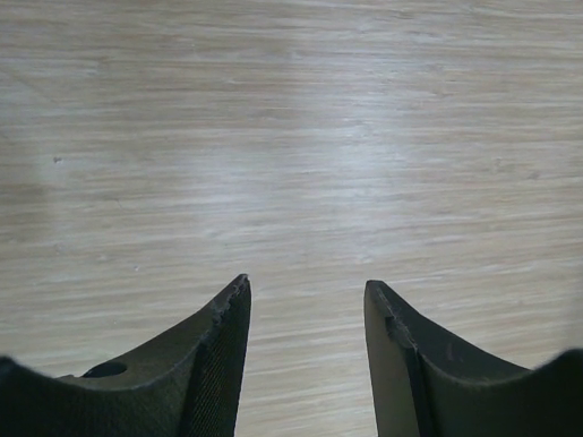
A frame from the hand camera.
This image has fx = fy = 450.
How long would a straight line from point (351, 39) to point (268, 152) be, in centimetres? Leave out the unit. 8.0
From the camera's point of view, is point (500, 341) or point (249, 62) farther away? point (500, 341)
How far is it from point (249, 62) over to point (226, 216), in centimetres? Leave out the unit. 9.2
